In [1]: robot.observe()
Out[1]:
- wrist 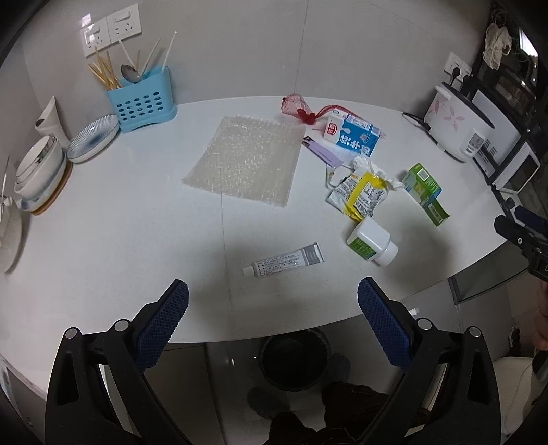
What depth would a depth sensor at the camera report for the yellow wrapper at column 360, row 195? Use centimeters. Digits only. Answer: 32.5
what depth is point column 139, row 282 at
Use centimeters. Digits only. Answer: 24.2
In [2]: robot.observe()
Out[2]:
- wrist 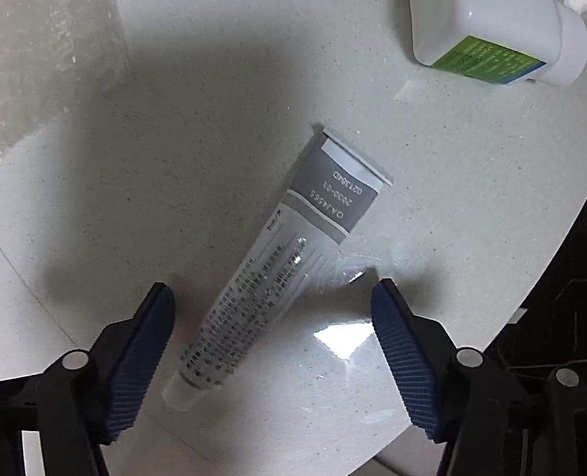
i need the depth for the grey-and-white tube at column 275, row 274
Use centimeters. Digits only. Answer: 11.7
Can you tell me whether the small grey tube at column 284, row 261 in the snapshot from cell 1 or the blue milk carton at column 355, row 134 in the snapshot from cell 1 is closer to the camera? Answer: small grey tube
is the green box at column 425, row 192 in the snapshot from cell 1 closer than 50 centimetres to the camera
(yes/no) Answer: Yes
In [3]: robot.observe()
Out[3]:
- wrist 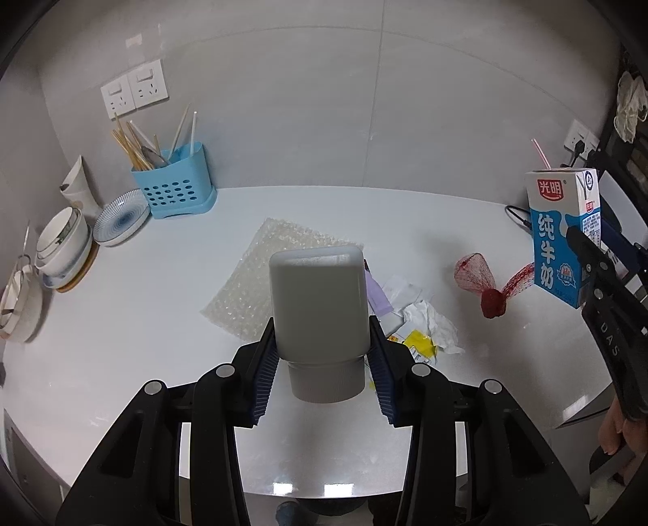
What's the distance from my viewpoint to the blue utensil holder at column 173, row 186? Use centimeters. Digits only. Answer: 40.6
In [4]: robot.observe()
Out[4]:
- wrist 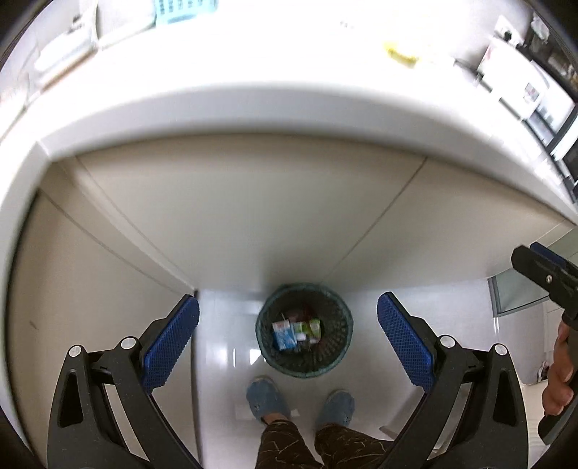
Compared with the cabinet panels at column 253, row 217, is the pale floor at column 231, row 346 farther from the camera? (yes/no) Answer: Yes
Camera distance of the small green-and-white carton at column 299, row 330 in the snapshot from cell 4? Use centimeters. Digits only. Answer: 77.3
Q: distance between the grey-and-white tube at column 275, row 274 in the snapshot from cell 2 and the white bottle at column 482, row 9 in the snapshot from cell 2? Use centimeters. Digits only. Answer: 10.7
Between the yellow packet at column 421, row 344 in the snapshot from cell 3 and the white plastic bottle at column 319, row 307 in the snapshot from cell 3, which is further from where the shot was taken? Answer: yellow packet
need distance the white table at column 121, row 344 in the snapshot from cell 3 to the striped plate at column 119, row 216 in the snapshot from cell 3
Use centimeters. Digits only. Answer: 34.8
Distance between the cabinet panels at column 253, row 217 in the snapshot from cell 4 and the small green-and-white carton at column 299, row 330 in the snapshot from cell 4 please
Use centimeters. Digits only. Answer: 61.6
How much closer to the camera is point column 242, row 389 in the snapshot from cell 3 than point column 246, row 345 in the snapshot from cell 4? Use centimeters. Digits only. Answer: 70.7
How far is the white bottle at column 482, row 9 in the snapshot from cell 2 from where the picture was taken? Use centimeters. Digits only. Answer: 8.3
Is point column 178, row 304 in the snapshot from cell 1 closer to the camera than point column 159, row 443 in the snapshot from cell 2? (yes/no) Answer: Yes
